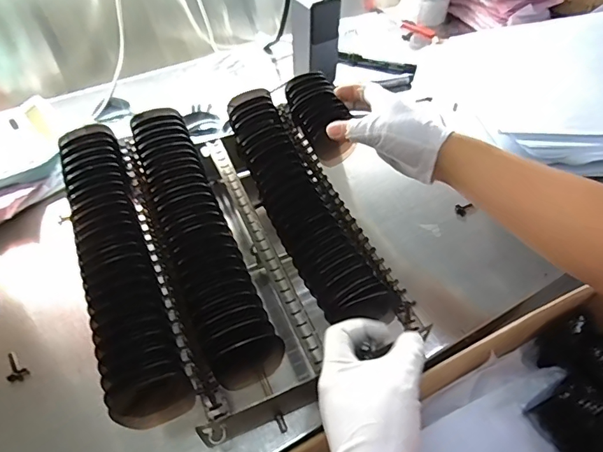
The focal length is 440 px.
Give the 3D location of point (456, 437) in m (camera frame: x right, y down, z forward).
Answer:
(0.142, 0.192, 0.381)

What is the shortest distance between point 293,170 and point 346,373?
21.2cm

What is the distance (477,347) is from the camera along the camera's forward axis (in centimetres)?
39.0

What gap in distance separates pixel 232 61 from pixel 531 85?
46.1 cm

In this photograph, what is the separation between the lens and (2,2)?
687 millimetres

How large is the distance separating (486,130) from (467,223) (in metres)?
0.143

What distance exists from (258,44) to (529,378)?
0.652 metres

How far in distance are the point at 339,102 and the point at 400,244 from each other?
0.198m

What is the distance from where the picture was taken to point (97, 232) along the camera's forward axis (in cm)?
38.7

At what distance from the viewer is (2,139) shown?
0.573 m

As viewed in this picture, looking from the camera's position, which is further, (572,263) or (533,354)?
(533,354)

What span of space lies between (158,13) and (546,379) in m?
0.786

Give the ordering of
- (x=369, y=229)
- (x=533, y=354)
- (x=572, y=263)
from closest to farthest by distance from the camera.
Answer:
(x=572, y=263), (x=533, y=354), (x=369, y=229)

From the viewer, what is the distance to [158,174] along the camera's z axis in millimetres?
412

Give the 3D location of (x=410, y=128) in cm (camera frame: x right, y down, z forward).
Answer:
(10.0, -8.8, 39.9)

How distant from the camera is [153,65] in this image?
2.588 ft

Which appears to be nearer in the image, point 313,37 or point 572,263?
point 572,263

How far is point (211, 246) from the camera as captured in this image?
35.8cm

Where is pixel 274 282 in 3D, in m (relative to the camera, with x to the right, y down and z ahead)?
(-0.024, 0.052, 0.400)

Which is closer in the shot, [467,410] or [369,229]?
[467,410]

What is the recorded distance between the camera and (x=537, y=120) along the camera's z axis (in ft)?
2.028

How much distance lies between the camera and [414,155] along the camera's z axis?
40.5 cm

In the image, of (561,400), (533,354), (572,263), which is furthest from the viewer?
(533,354)
